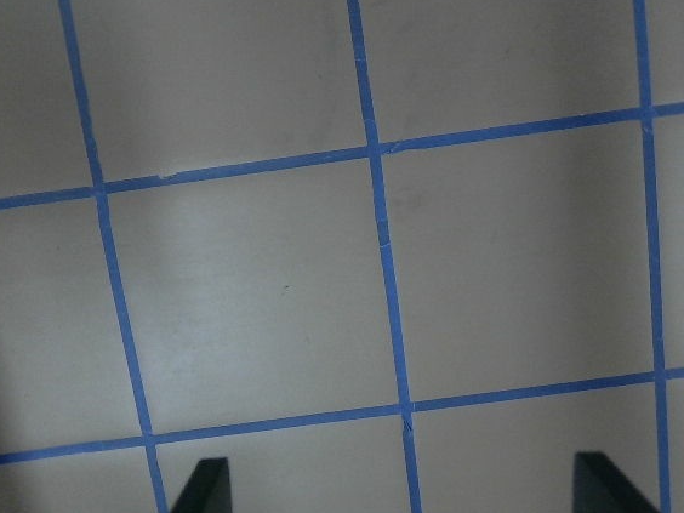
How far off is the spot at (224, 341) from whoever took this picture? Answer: 20.4in
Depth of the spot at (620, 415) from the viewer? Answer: 20.3in
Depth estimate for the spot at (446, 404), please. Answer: 20.5in
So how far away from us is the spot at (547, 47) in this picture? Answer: 18.6in
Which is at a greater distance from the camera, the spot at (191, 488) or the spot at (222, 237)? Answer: the spot at (222, 237)
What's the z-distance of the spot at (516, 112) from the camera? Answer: 18.9in
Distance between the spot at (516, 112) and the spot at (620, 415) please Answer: 11.6in
